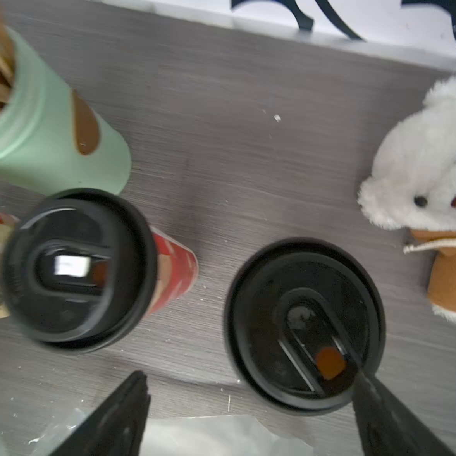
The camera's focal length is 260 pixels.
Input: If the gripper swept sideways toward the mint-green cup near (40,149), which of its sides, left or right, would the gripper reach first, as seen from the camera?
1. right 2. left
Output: 1
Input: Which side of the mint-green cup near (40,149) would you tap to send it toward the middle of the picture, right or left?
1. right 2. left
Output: 2
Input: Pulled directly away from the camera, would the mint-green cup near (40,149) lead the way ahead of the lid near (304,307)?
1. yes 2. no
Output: 1
